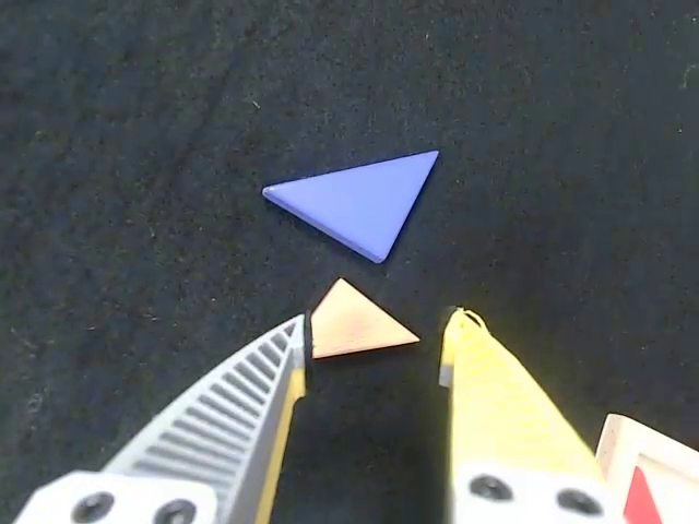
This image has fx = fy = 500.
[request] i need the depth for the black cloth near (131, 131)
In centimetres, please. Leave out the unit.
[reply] 17.0
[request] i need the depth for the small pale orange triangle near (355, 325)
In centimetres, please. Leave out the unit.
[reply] 17.5
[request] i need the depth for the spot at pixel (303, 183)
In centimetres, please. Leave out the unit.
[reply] 17.5
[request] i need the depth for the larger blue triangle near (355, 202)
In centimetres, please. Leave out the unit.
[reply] 17.8
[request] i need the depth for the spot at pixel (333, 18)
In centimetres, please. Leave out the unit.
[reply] 19.8
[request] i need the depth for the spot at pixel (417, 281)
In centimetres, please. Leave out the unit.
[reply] 18.5
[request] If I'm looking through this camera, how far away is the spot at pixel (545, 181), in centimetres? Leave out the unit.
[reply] 20.6
